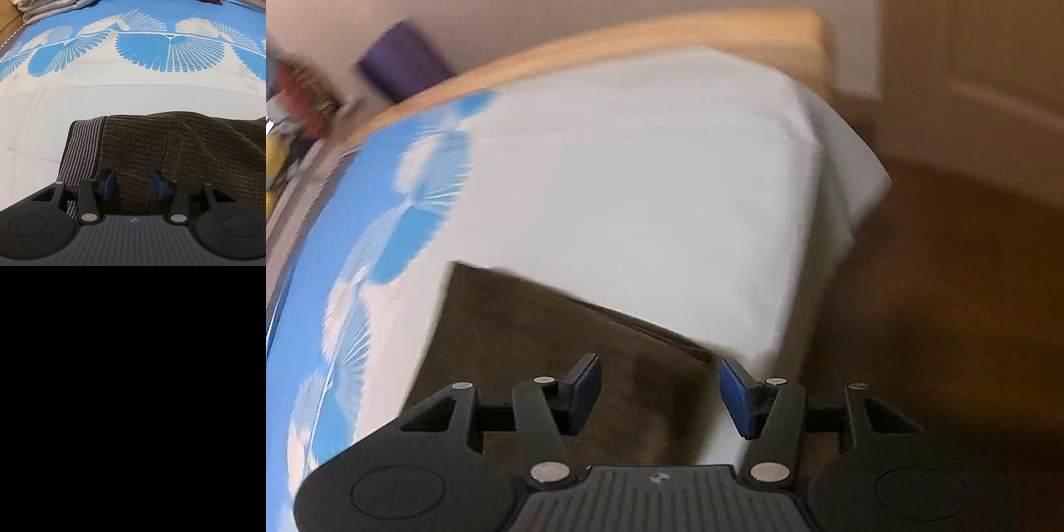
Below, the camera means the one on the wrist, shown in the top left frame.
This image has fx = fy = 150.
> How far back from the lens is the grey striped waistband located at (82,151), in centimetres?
It's roughly 14.7cm from the lens.
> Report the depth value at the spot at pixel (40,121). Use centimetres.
Looks like 24.9cm.
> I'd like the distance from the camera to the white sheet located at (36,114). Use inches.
About 10.1in from the camera.
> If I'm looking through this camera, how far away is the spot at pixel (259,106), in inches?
I'd estimate 8.4in.
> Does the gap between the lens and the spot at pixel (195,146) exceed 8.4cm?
yes
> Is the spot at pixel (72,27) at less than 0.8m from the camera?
yes
